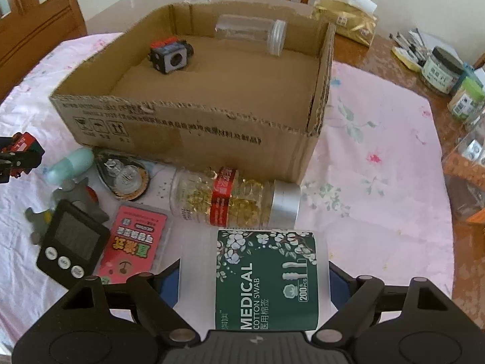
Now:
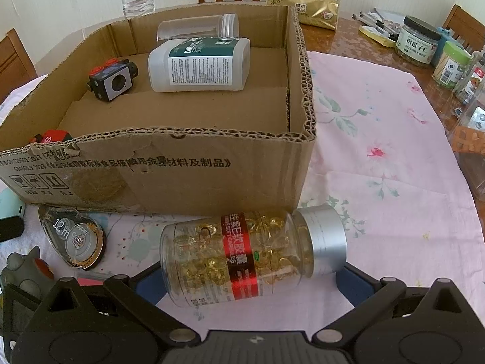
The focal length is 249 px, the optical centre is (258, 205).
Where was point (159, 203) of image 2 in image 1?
[200, 161]
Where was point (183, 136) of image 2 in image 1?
[235, 118]
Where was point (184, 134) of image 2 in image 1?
[235, 117]
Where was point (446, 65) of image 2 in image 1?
[461, 98]
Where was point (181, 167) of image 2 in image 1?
[226, 137]
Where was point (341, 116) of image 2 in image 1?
[353, 124]
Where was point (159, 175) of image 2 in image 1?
[209, 140]
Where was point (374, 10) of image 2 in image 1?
[415, 30]
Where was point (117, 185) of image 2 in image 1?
[173, 141]
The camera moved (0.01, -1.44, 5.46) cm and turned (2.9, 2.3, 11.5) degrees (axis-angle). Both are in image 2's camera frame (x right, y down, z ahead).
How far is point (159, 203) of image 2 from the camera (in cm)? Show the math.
Match in image 1: (200, 161)
Lens distortion: too large to triangulate
Depth ≈ 14.4 cm
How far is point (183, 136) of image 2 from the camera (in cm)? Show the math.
Match in image 1: (235, 118)
Lens distortion: too large to triangulate
Depth ≈ 9.5 cm
